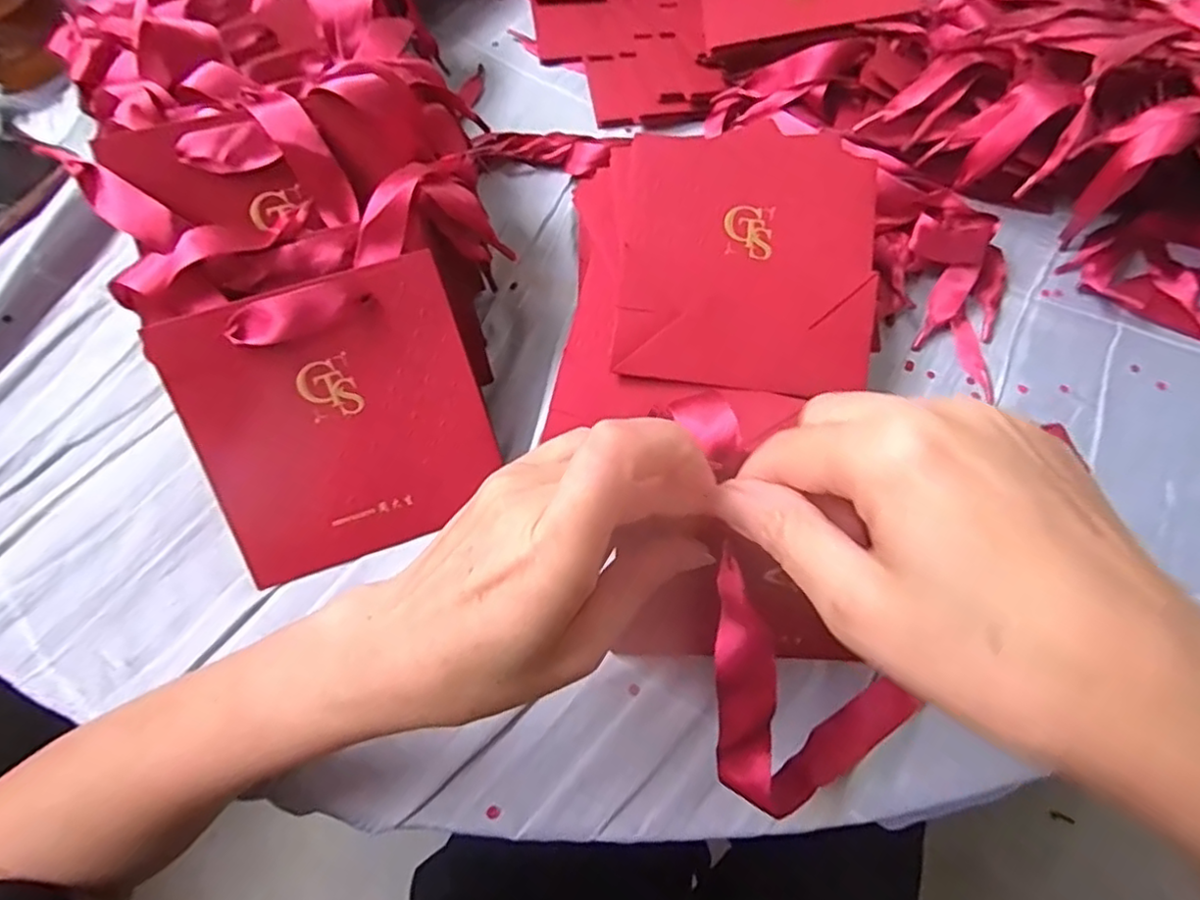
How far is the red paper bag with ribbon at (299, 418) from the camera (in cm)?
32.7
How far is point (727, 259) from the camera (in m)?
0.35
